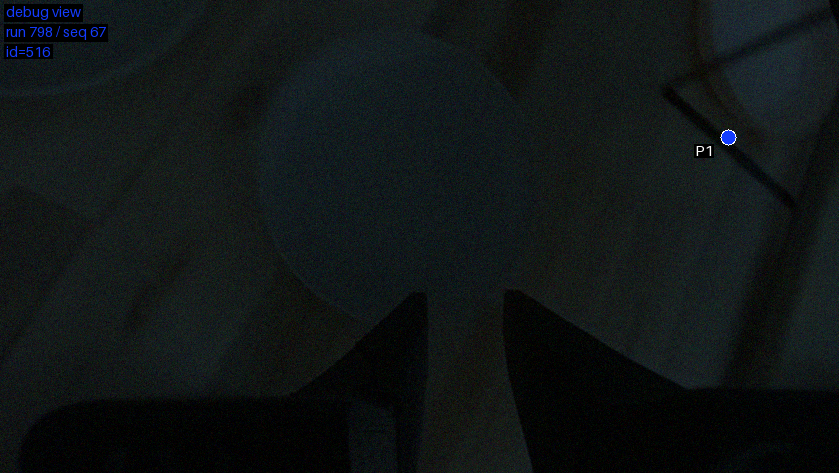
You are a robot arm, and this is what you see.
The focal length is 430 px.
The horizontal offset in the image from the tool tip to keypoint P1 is 0.274 m right.
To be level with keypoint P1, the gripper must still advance 0.315 m.
